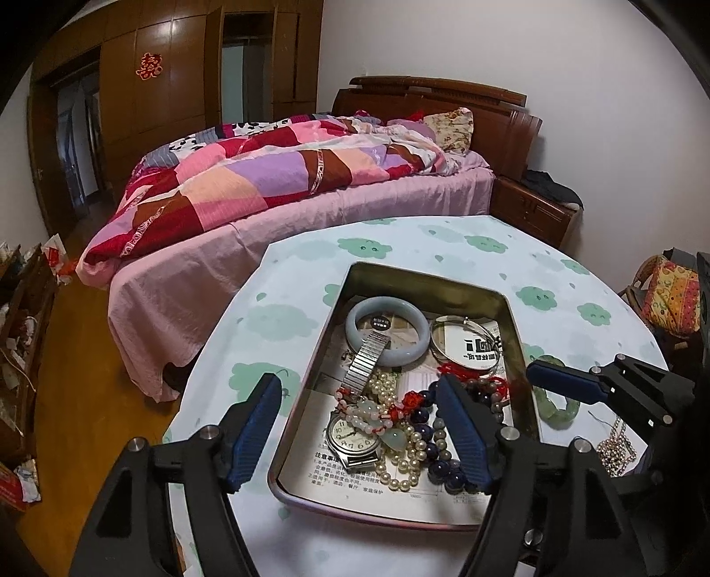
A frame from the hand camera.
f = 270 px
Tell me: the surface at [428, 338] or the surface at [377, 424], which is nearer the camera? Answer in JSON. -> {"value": "surface at [377, 424]"}
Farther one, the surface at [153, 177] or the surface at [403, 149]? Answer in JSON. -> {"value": "surface at [403, 149]"}
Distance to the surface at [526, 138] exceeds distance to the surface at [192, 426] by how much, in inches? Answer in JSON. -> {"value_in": 41.5}
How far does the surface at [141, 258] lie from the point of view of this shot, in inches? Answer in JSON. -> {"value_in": 21.6}
